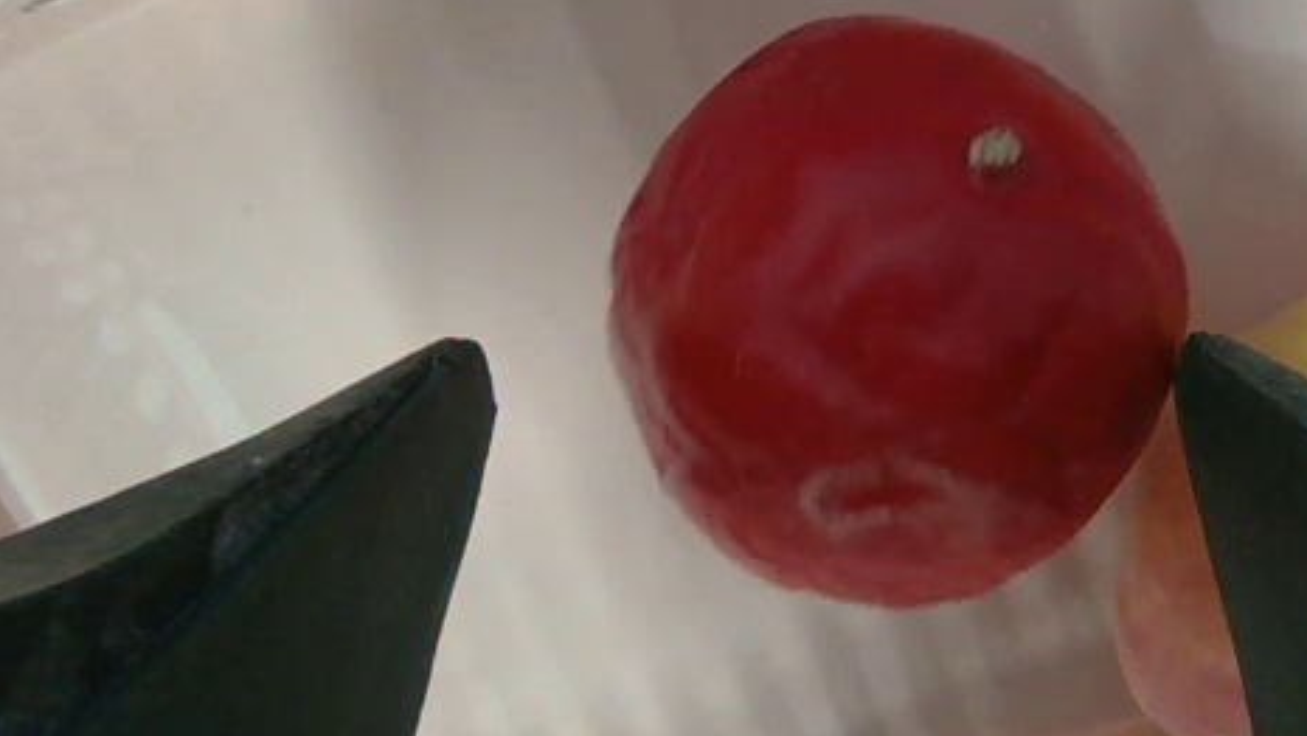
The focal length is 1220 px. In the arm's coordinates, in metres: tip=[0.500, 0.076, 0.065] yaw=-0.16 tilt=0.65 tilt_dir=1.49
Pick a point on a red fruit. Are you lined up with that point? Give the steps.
Red fruit: pixel (903, 304)
Spot straight below the gripper: (831, 362)
Gap right in the image ≈ 0.009 m
Gap up in the image ≈ 0.013 m
Image right, in the arm's axes = (cos(yaw), sin(yaw)) = (cos(-0.16), sin(-0.16)) = (0.987, -0.159)
Image up, in the arm's axes = (-sin(yaw), cos(yaw)) = (0.159, 0.987)
Move = gap right × image right + gap up × image up = 0.009 × (0.987, -0.159) + 0.013 × (0.159, 0.987) = (0.011, 0.011) m
Goal = tip + move = (0.500, 0.076) + (0.011, 0.011) = (0.511, 0.087) m
Length of the move = √(0.011² + 0.011²) = 0.016 m
Lined up (within 0.02 m)? 0.016 < 0.02, so yes
